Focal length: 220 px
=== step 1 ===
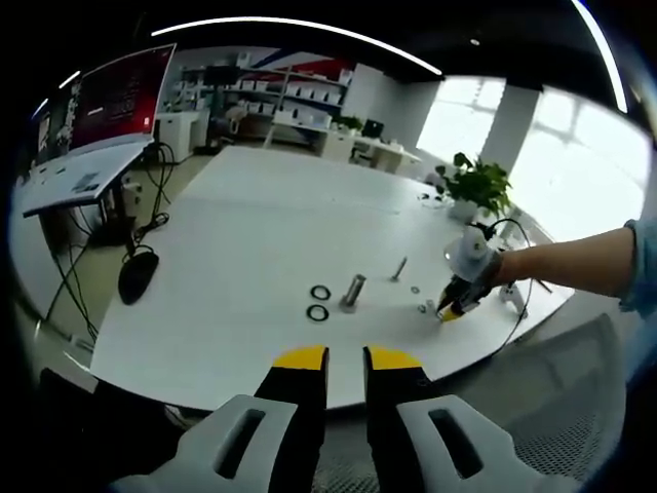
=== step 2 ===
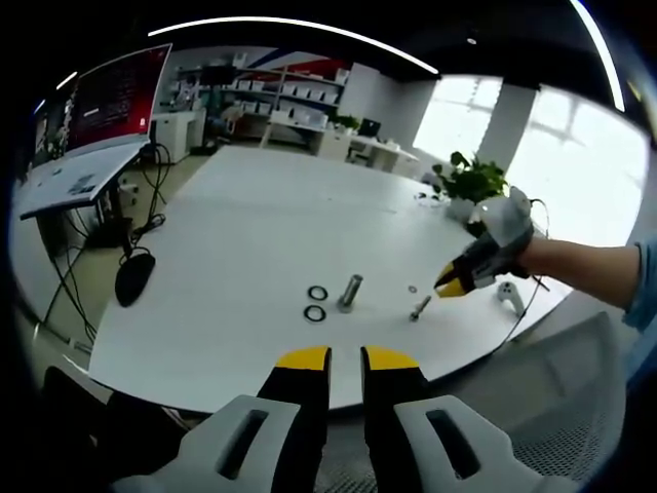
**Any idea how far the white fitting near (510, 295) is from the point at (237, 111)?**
563.6 cm

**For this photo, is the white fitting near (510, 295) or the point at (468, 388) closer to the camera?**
the point at (468, 388)

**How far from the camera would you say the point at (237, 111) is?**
392.6 cm

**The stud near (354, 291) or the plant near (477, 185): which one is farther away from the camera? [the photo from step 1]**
the plant

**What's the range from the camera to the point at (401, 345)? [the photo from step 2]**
32.4 cm

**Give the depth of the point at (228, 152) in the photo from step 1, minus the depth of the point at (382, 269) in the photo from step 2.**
41.1 cm

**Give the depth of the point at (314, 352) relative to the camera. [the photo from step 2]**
9.7 cm

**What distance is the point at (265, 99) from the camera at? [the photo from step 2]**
435.1 cm

